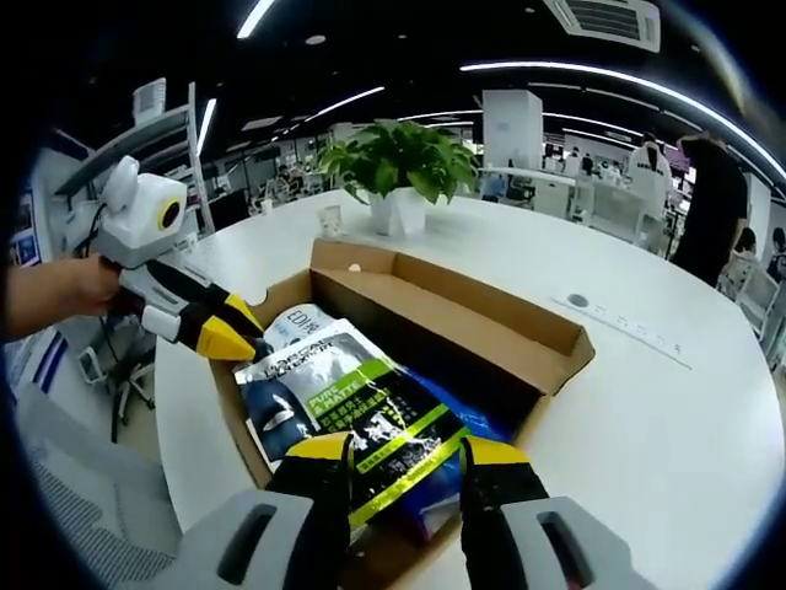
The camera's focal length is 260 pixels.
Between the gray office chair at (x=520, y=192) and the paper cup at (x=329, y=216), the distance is 402.0 centimeters.
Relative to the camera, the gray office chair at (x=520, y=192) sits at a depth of 360.6 centimeters.
